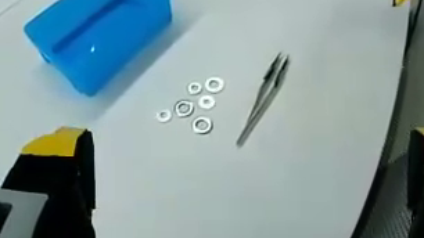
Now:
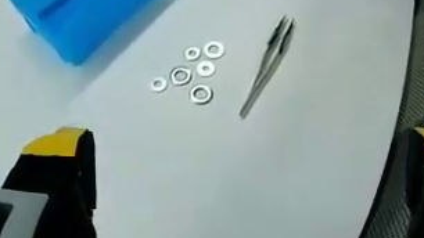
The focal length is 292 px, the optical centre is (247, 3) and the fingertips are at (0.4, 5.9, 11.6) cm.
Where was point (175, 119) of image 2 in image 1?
[178, 147]
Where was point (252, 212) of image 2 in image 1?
[245, 229]
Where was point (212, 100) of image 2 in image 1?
[212, 130]
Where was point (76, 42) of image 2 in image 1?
[89, 74]
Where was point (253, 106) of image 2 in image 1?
[249, 135]
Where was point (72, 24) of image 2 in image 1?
[85, 57]
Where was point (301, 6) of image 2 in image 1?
[297, 41]
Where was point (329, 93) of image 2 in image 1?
[319, 123]
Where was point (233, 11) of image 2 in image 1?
[233, 47]
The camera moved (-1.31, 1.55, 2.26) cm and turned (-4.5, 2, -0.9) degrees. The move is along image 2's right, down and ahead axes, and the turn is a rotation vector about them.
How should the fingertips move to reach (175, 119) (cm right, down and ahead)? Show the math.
In image 1: (178, 147)
Lens distortion: too large to triangulate
Estimated depth ~ 21.8 cm
Right of the camera ~ -5.8 cm
Down from the camera ~ 9.4 cm
From the fingertips = (right, down, depth) - fingertips = (-5.8, 9.4, 21.8) - (0.4, 5.9, 11.6) = (-6.2, 3.5, 10.2) cm
Between the fingers? no
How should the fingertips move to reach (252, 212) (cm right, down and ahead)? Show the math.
In image 1: (245, 229)
Lens distortion: too large to triangulate
Estimated depth ~ 16.5 cm
Right of the camera ~ 0.4 cm
Down from the camera ~ 14.6 cm
From the fingertips = (right, down, depth) - fingertips = (0.4, 14.6, 16.5) - (0.4, 5.9, 11.6) = (0.0, 8.7, 4.9) cm
Between the fingers? no
